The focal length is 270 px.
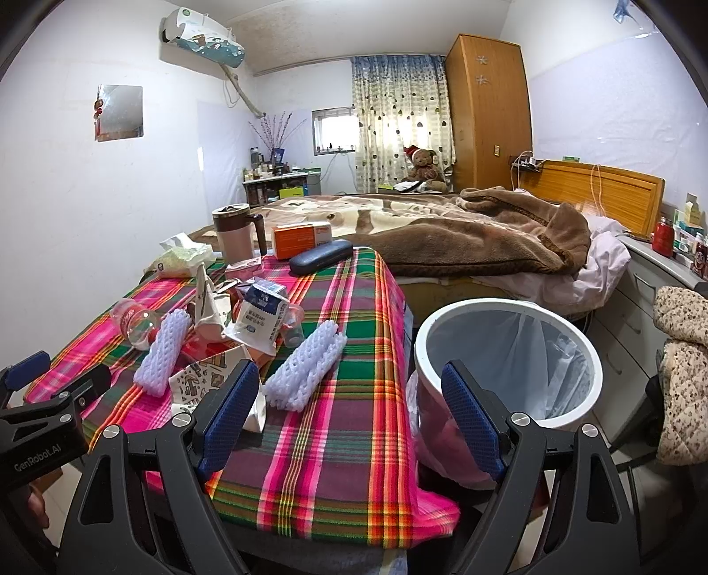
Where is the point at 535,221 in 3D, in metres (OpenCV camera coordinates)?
(0.824, -0.313, 0.956)

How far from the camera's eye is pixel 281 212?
4.841 ft

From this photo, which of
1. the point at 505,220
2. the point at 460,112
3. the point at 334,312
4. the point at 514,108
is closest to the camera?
the point at 334,312

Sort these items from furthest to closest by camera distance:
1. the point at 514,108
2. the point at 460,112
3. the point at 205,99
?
the point at 460,112, the point at 205,99, the point at 514,108

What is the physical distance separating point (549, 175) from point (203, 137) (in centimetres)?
264.0

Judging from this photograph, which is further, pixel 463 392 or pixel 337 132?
pixel 337 132

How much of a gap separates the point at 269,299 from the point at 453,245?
0.63 meters

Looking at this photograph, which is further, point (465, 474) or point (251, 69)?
point (251, 69)

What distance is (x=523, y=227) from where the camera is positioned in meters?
0.98

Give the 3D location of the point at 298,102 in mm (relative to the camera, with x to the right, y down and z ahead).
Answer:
(-530, -2106, 2438)

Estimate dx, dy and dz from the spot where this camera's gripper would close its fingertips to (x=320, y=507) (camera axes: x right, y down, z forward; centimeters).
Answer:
(-1.9, 10.6, 1.0)

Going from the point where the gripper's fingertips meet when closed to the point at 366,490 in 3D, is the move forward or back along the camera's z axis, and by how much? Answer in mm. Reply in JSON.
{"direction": "forward", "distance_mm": 22}

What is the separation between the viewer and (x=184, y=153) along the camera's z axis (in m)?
1.59

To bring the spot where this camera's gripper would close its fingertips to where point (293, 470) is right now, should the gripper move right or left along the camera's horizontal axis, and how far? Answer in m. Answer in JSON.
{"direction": "left", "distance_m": 0.040}

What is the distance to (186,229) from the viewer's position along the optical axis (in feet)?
5.76

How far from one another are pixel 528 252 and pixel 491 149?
5.310 feet

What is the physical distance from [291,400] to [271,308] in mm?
100

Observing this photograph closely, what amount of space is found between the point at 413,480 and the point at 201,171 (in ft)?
7.74

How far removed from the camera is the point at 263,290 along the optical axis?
0.892 feet

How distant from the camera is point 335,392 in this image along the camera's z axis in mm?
240

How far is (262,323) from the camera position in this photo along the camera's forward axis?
0.881 ft

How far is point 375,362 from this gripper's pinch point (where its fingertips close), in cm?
15.6

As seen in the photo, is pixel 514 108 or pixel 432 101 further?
pixel 432 101

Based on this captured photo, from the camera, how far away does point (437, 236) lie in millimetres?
765

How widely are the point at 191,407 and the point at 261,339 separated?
10.4cm

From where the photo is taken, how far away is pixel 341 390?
243 mm

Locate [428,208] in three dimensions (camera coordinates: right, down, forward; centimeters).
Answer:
(45.0, -47.0, 140.7)
